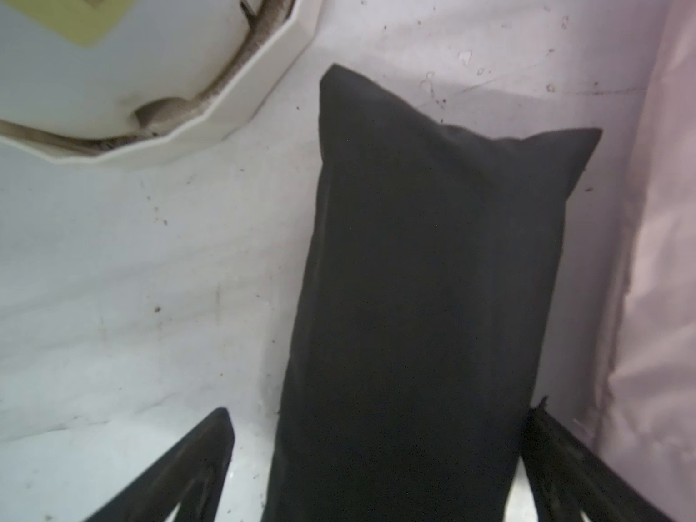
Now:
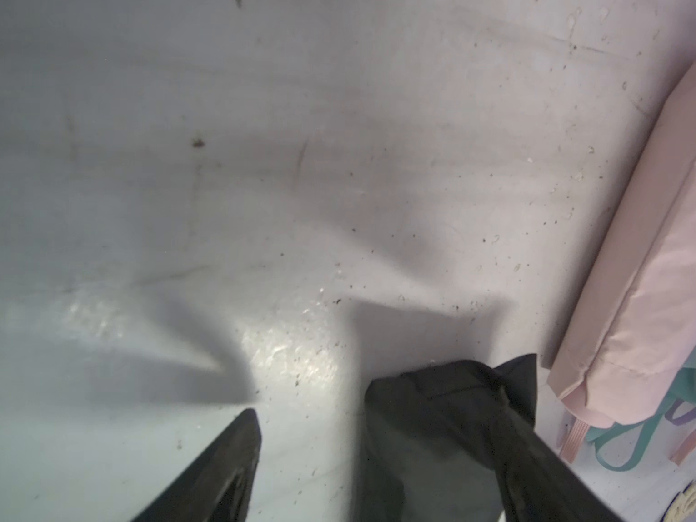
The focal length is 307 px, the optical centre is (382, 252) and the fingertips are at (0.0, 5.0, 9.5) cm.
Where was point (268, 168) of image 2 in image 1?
[199, 311]
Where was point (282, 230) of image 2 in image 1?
[217, 354]
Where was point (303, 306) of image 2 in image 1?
[248, 419]
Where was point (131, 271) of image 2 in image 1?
[134, 403]
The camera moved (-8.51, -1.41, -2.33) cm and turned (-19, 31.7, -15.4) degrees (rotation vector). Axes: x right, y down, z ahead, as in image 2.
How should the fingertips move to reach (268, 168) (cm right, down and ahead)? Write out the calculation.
Match in image 1: (199, 311)
Lens distortion: small
With the camera's turn undone = (199, 311) rotated by (19, -31.7, 15.4) degrees = (-224, 76)
Shift in x = -224 − 268 = -492 px
Pixels from centre = -224 − 382 = -606 px
Depth = (focal length × move right − pixels from centre × move ahead) ÷ shift = (307 × (-8.51) − (-606) × (-2.33)) ÷ (-492) = (-2612.57 − 1411.98) ÷ (-492) = -4024.55 ÷ (-492) = 8.2 cm
Right of the camera = (x − centre x) × depth ÷ focal length = (268 − 382) × 8.2 ÷ 307 = -3.0 cm
Down from the camera = (y − centre y) × depth ÷ focal length = (168 − 252) × 8.2 ÷ 307 = -2.2 cm
From the fingertips = (right, down, depth) − fingertips = (-3.0, -2.2, 8.2) − (0.0, 5.0, 9.5) = (-3.0, -7.2, -1.3) cm
Between the fingers? no
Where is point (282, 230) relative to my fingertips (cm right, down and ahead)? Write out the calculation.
Match in image 1: (217, 354)
Lens distortion: small
With the camera's turn undone = (217, 354) rotated by (19, -31.7, 15.4) degrees = (-156, 168)
Shift in x = -156 − 282 = -438 px
Pixels from centre = -156 − 382 = -538 px
Depth = (focal length × move right − pixels from centre × move ahead) ÷ shift = (307 × (-8.51) − (-538) × (-2.33)) ÷ (-438) = (-2612.57 − 1253.54) ÷ (-438) = -3866.11 ÷ (-438) = 8.8 cm
Right of the camera = (x − centre x) × depth ÷ focal length = (282 − 382) × 8.8 ÷ 307 = -2.9 cm
Down from the camera = (y − centre y) × depth ÷ focal length = (230 − 252) × 8.8 ÷ 307 = -0.6 cm
From the fingertips = (right, down, depth) − fingertips = (-2.9, -0.6, 8.8) − (0.0, 5.0, 9.5) = (-2.9, -5.6, -0.7) cm
Between the fingers? no
